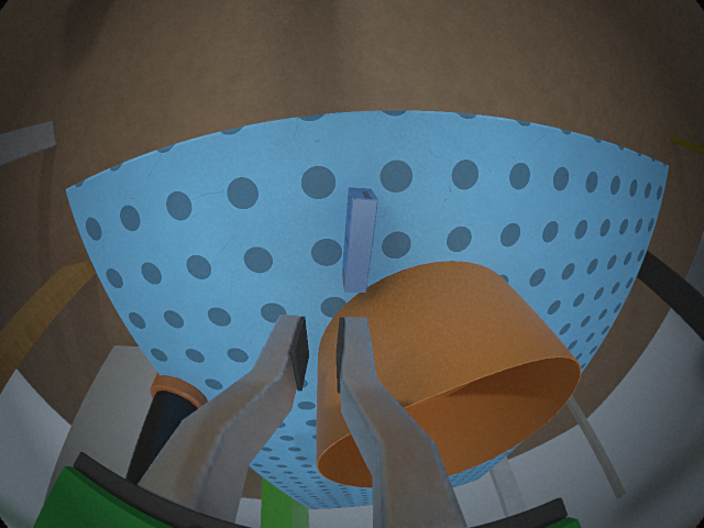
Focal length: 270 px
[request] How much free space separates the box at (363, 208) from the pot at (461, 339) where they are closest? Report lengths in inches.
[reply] 0.6
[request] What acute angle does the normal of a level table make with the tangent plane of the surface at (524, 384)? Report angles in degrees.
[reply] 2
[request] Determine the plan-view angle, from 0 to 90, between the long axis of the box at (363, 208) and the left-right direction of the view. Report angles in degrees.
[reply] 85
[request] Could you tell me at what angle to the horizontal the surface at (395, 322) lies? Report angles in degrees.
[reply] 88
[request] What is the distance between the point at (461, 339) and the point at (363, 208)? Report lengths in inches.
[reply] 4.1
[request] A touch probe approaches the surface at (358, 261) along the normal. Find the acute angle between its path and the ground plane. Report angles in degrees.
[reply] 90
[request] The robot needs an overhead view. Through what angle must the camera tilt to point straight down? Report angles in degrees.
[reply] 31
